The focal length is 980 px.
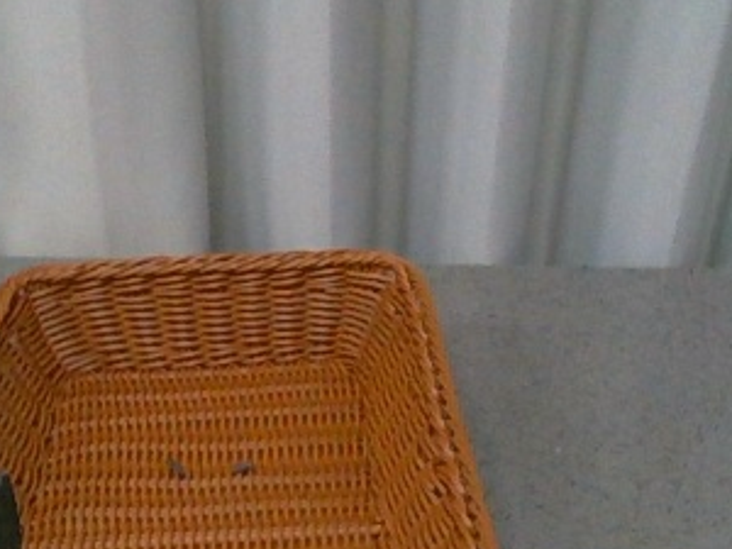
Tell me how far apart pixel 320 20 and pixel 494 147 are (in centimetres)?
15.0

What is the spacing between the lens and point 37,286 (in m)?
0.546

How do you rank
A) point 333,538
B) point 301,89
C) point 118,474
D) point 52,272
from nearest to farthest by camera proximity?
point 333,538
point 118,474
point 52,272
point 301,89

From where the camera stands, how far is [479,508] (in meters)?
0.398

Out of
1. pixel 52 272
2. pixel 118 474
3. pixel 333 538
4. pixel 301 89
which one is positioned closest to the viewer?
pixel 333 538

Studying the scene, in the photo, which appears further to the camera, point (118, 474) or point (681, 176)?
point (681, 176)

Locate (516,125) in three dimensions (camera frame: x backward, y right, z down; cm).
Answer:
(-67.3, 10.2, -10.2)

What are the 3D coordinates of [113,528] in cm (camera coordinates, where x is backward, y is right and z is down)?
(-45.1, -11.9, 11.9)

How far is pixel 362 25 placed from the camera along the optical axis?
641 mm

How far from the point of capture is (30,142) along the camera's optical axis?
66.2 cm

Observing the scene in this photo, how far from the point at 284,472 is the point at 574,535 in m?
0.146

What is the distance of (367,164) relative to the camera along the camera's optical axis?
2.296 ft

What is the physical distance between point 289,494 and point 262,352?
0.117 m

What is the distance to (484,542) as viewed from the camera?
15.07 inches

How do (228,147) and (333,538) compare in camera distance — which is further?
(228,147)

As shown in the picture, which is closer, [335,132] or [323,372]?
[323,372]

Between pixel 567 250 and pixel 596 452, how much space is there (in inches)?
9.56

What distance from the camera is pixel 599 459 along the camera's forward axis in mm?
526

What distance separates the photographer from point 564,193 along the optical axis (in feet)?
2.378

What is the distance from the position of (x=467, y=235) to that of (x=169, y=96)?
0.774ft

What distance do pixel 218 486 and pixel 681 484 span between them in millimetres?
241

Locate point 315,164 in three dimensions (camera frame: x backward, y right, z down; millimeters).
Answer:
(-673, -35, -76)

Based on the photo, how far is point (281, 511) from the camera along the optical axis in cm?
46.5
